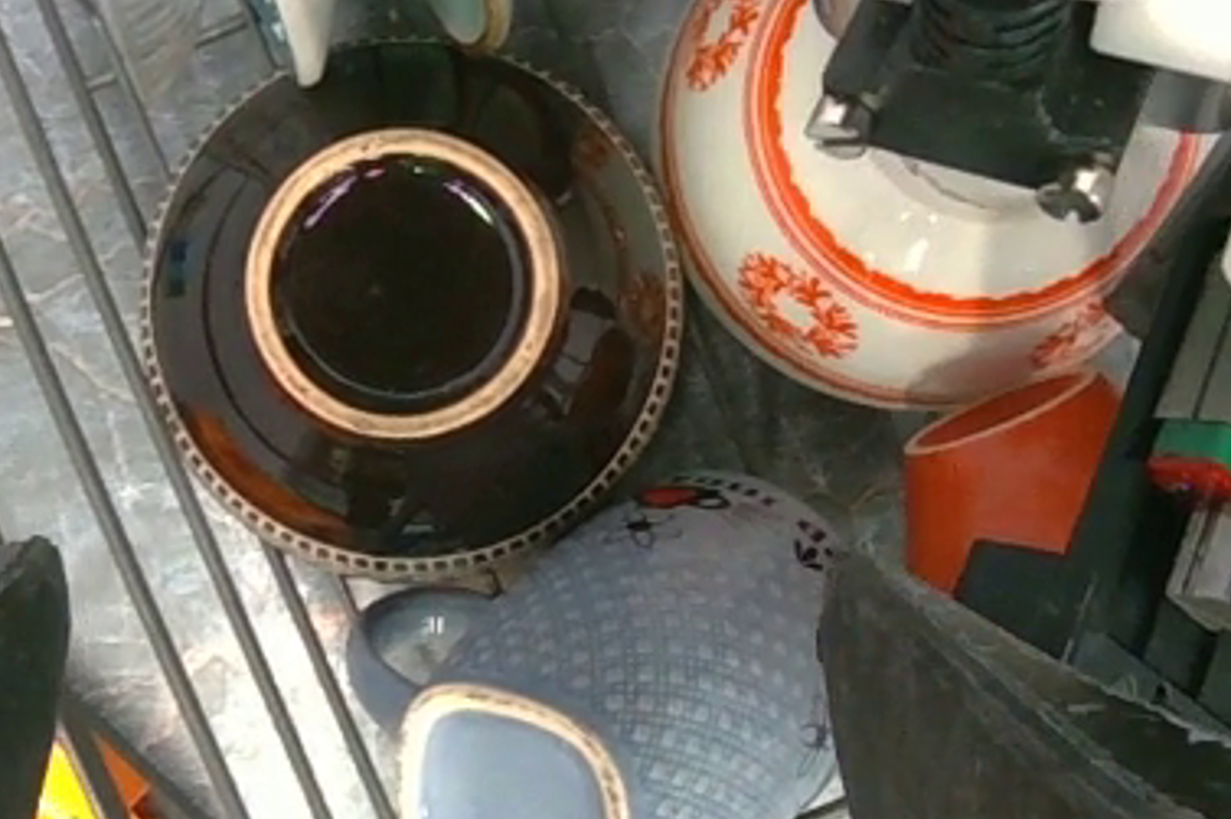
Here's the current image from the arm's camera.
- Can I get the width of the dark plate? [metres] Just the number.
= 0.100
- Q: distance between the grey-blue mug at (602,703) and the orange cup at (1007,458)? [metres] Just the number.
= 0.089
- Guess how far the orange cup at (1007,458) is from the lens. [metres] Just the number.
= 0.248
